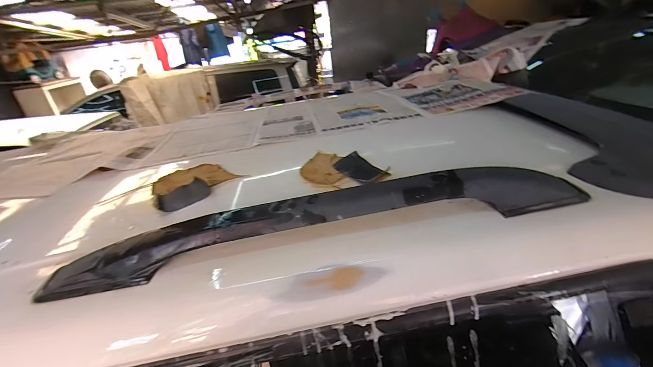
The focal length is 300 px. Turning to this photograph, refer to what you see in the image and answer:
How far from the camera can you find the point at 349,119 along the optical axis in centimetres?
89.7

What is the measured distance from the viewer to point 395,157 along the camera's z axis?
68.9cm

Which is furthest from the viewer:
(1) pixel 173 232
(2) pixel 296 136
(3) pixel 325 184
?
(2) pixel 296 136

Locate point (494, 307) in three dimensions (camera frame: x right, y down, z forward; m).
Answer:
(0.234, 0.172, 0.417)

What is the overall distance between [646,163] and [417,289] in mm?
435

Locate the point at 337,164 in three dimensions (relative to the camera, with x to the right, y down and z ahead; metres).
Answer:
(0.023, -0.041, 0.639)

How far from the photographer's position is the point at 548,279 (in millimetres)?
427

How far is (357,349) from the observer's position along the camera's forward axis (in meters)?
0.419

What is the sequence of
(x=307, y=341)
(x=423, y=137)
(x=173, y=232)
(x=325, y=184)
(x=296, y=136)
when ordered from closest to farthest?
(x=307, y=341) → (x=173, y=232) → (x=325, y=184) → (x=423, y=137) → (x=296, y=136)

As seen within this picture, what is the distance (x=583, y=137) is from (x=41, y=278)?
99.0 cm

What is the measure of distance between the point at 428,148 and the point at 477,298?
0.378 meters

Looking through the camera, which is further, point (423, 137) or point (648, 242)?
point (423, 137)

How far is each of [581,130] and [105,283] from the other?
0.873 metres

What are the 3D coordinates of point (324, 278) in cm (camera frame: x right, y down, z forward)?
(-0.3, 13.4, 42.3)

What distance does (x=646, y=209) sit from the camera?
466 millimetres

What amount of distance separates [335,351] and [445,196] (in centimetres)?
27.5

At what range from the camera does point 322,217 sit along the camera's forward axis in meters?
0.448

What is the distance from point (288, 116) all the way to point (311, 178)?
514 mm

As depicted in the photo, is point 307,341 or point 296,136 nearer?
point 307,341

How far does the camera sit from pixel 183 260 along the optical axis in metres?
0.445

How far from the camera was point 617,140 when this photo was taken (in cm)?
53.5

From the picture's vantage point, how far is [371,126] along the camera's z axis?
2.681ft

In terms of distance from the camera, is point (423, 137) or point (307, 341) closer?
point (307, 341)
